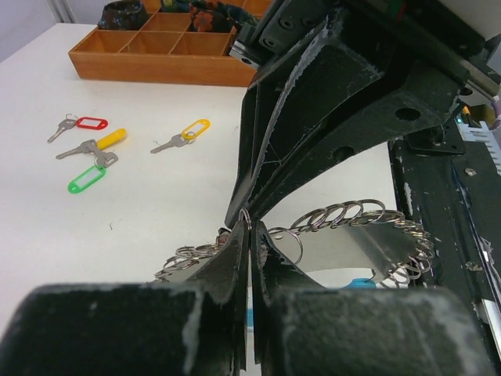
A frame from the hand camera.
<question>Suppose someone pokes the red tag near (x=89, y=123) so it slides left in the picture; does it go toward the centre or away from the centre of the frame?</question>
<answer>Away from the centre.</answer>
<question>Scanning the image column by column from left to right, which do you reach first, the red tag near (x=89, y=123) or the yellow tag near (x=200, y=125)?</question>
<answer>The red tag.</answer>
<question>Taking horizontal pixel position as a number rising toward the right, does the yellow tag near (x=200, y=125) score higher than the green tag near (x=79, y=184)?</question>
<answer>Yes.</answer>
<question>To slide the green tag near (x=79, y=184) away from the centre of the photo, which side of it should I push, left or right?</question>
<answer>Right.</answer>
